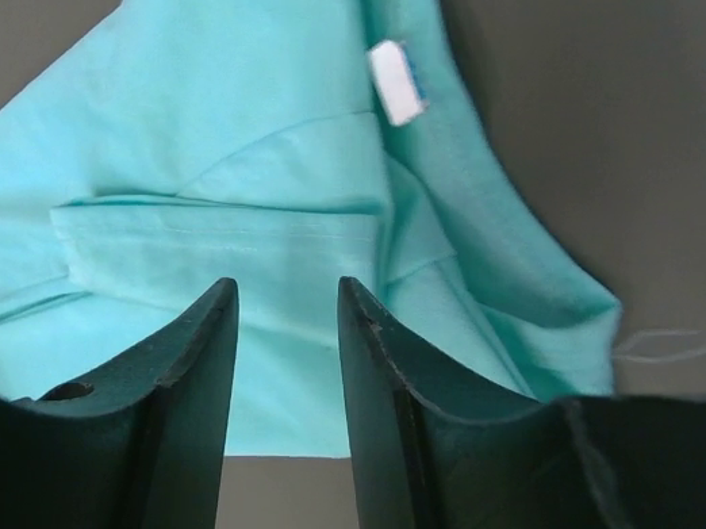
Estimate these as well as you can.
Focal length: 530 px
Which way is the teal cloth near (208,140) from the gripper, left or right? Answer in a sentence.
Relative to my fingers, the teal cloth near (208,140) is on my left.
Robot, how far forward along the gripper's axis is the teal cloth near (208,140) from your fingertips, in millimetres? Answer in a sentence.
The remaining forward travel before the fingers are even with the teal cloth near (208,140) is 88 millimetres.
